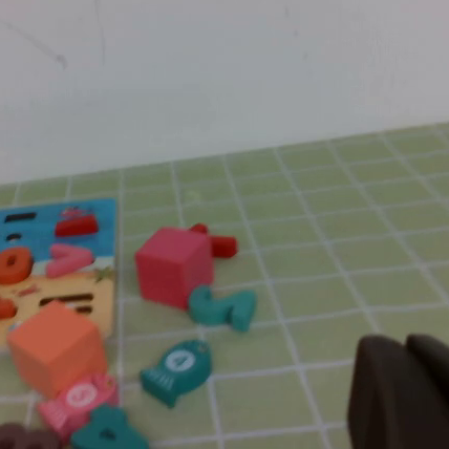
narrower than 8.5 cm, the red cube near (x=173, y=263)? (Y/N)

Y

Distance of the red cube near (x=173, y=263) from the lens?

Close to 38.9 cm.

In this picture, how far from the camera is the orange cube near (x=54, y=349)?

I'd estimate 32.8 cm.

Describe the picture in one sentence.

Colourful cubes and toy pieces lie beside a puzzle board on a green tiled surface, with a white wall behind and a dark gripper at the lower right.

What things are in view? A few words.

Cubes, puzzle board, teal, pink and red pieces, dark gripper

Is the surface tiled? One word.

Yes

